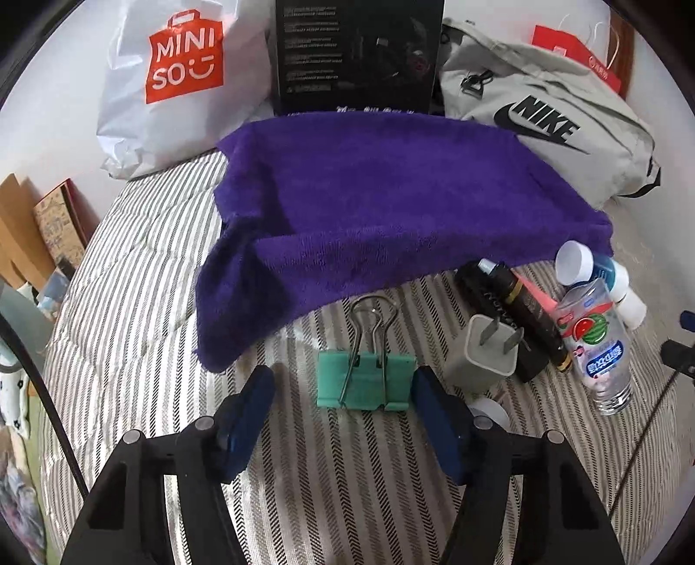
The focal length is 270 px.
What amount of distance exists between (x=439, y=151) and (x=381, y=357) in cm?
25.3

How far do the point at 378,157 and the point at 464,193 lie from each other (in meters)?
0.088

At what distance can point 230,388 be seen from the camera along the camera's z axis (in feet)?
0.385

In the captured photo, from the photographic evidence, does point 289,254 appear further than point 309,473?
Yes

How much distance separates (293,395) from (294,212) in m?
0.126

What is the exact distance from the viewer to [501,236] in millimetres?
134

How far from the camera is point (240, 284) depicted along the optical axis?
10.6 cm

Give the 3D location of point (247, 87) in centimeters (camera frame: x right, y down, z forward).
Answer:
(-10.9, -24.3, 21.4)

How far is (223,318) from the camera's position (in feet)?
0.321

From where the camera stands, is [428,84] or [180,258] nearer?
[180,258]

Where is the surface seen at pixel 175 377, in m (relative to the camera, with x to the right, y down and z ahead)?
(-0.090, 0.040, 0.118)

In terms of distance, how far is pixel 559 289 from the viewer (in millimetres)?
155

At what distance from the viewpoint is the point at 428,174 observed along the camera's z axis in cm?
21.9

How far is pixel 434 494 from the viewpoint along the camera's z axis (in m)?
0.090

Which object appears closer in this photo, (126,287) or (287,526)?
(287,526)

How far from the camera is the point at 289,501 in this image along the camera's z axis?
0.293 ft

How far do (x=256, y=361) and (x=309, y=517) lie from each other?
0.079 meters
